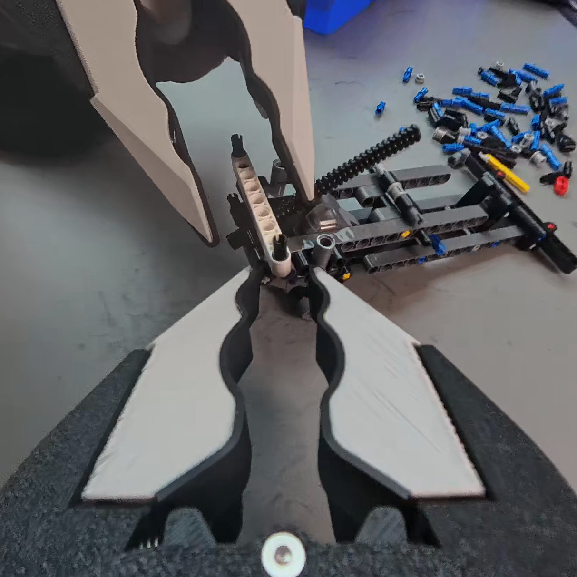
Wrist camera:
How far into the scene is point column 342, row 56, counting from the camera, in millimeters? approx. 356 millimeters
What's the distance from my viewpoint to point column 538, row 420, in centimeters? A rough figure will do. approx. 18 centimeters
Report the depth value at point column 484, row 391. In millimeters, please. approx. 185 millimeters
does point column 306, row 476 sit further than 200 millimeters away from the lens no
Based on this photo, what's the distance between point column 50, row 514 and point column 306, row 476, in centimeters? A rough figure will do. approx. 12 centimeters
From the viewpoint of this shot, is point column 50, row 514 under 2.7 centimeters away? no
